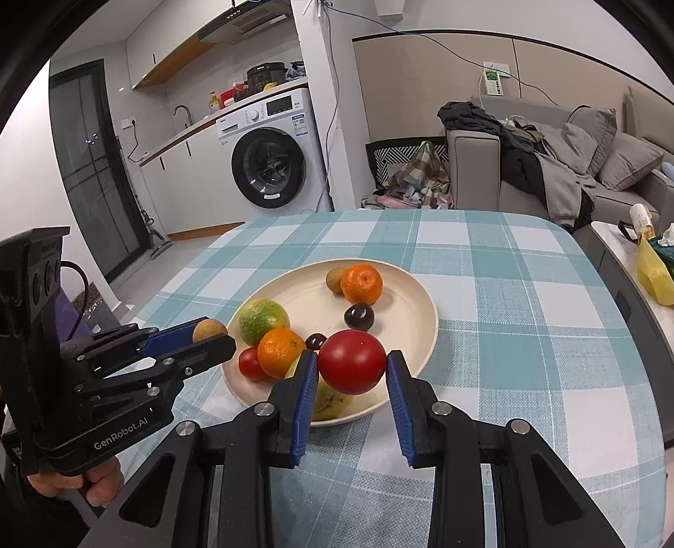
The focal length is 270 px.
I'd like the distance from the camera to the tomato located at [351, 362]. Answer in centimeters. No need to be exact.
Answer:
about 11cm
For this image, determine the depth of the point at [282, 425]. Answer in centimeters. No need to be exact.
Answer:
about 7cm
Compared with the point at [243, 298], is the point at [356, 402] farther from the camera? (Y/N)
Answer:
N
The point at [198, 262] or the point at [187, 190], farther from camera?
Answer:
the point at [187, 190]
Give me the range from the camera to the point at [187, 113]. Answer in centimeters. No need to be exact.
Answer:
about 188cm
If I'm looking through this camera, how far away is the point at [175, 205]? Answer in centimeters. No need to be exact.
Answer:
about 194cm
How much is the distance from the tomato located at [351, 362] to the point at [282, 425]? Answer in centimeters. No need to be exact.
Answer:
about 4cm
